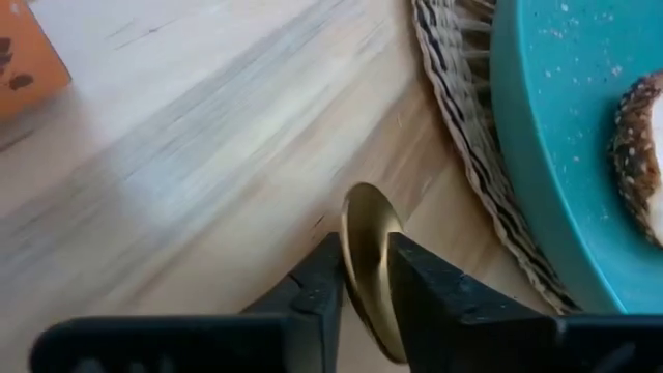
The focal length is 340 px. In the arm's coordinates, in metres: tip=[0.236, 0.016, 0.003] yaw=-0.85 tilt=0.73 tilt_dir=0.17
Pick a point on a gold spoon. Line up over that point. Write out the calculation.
Gold spoon: pixel (370, 263)
Going straight down, the gripper lands at: (352, 250)
Error right in the picture ≈ -0.005 m (measured parallel to the ground, though from here the point appears right of the landing spot)
Error up in the picture ≈ -0.005 m
Picture right, in the arm's axes = (cos(yaw), sin(yaw)) = (cos(-0.85), sin(-0.85)) = (0.660, -0.751)
Picture up, in the arm's axes = (-sin(yaw), cos(yaw)) = (0.751, 0.660)
Move = error right × picture right + error up × picture up = -0.005 × (0.660, -0.751) + (-0.005) × (0.751, 0.660) = (-0.007, 0.000) m
Target = tip + move = (0.236, 0.016) + (-0.007, 0.000) = (0.229, 0.016) m
Distance to move = √((-0.007)² + 0.000²) = 0.007 m
Lined up before moving (within 0.02 m)? 0.007 < 0.02, so yes
